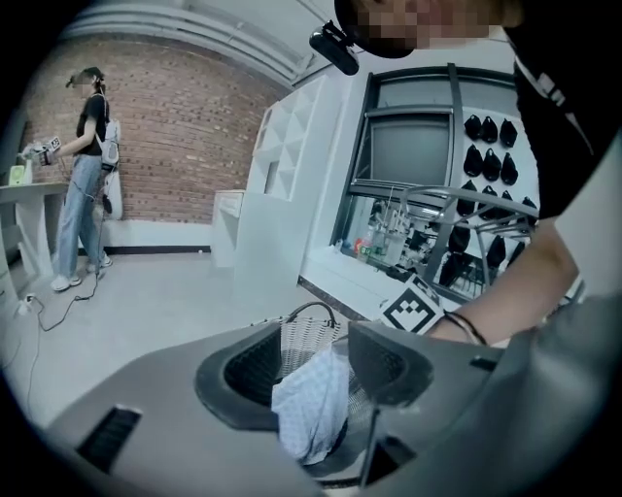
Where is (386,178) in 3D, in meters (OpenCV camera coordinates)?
(0.756, -0.737, 1.338)

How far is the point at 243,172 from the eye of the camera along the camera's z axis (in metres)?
1.631

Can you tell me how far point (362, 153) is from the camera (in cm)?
126.0

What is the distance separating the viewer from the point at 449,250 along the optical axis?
2.898 feet

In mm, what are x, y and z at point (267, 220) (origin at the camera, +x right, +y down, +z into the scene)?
(-298, -186, 927)

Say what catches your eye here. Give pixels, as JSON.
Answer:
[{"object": "person", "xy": [86, 175]}, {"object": "garment", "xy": [311, 403]}]

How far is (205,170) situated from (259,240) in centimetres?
125.9

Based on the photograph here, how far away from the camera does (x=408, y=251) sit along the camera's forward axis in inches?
46.87

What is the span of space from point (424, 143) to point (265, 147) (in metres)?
1.565

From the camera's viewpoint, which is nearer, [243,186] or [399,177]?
[399,177]

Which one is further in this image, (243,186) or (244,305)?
(243,186)

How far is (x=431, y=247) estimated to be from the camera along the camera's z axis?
1.038m

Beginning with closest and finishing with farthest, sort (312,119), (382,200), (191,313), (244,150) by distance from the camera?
(191,313), (312,119), (382,200), (244,150)

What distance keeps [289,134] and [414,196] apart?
1153mm

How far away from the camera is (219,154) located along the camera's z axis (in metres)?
1.350

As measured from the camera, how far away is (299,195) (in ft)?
3.414

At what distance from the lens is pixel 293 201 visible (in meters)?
1.017

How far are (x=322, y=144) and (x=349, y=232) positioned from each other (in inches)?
37.24
